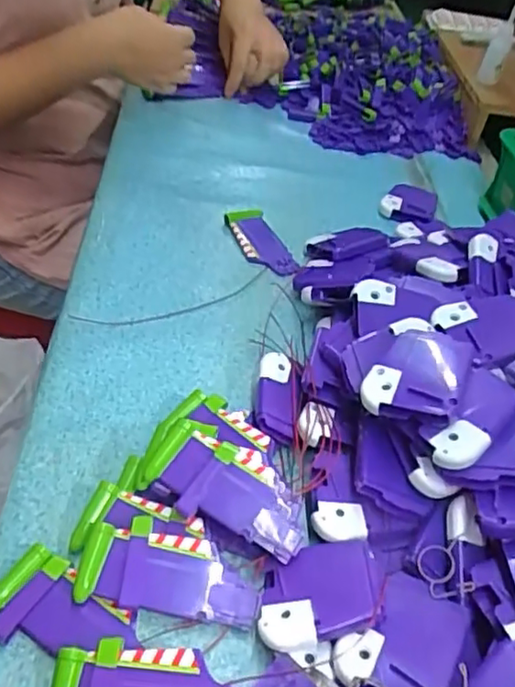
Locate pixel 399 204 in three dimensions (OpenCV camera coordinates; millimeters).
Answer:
(136, -133, 597)

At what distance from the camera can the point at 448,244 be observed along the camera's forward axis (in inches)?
20.19

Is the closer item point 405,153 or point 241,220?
point 241,220

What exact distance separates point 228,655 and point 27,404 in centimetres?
58.1

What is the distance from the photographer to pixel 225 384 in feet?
1.428

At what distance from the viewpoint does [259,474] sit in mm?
341

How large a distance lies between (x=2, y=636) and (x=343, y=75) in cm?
70.4

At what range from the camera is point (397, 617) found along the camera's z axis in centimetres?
32.8

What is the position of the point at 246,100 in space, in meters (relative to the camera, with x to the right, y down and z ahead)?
(-0.014, -0.302, 0.776)

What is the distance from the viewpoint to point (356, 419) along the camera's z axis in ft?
1.230

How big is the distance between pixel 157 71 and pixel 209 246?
0.750ft

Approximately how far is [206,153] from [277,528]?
471 millimetres

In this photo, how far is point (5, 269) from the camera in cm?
79.7

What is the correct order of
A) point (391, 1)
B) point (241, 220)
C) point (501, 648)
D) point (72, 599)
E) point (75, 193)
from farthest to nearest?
point (391, 1) > point (75, 193) > point (241, 220) > point (72, 599) > point (501, 648)

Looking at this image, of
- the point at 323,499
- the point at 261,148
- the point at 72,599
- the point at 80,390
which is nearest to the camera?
the point at 72,599

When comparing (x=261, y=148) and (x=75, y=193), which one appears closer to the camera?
(x=261, y=148)

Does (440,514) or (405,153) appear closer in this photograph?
(440,514)

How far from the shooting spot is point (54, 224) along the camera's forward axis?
0.772 meters

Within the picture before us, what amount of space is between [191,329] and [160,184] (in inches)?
8.82

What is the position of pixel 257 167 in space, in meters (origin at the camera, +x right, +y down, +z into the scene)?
(0.000, -0.186, 0.663)

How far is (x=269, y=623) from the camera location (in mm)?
305

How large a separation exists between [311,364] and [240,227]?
21.8cm

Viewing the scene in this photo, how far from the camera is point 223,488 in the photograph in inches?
13.25
